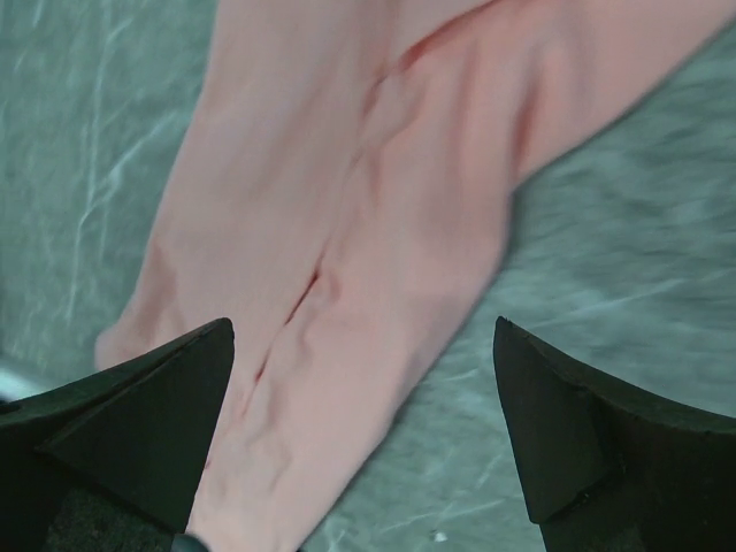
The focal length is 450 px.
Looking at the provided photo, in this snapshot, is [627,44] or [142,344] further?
[142,344]

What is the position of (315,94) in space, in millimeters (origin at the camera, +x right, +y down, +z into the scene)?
(-34, -99, 249)

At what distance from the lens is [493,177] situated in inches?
8.59

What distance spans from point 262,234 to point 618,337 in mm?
209

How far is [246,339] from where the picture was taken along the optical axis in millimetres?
317

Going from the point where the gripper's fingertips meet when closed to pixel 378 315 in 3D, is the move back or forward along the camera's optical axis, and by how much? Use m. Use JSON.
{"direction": "forward", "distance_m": 0.115}

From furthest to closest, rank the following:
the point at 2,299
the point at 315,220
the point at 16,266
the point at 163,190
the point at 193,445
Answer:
the point at 2,299 → the point at 16,266 → the point at 163,190 → the point at 315,220 → the point at 193,445

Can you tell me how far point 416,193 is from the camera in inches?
9.32

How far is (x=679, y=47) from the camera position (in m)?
0.175

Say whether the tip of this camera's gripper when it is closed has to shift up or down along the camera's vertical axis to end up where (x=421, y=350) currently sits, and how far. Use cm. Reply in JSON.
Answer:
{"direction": "down", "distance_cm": 2.5}

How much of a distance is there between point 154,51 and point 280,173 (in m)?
0.124

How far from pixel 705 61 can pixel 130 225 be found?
0.363 meters

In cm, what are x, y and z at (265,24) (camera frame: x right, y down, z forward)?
(-6.3, -14.0, 25.3)

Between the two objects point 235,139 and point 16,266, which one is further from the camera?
point 16,266

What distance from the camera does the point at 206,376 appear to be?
0.126 metres

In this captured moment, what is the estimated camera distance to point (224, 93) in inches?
10.87

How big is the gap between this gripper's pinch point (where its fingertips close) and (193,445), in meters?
0.059

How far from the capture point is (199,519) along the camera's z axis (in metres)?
0.386

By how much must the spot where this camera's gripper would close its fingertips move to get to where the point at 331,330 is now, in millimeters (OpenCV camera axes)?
(-23, 17, 133)

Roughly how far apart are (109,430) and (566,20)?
0.216m

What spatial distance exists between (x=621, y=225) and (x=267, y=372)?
236 mm

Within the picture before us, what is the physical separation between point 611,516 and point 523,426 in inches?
1.69

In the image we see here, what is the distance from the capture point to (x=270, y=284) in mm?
296

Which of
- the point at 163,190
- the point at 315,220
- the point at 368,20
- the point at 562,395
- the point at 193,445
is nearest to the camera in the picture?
the point at 562,395

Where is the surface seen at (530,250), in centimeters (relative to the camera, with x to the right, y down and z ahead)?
(7.4, -1.1, 21.9)

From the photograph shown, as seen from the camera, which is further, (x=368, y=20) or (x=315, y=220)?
(x=315, y=220)

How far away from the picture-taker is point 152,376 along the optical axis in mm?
96
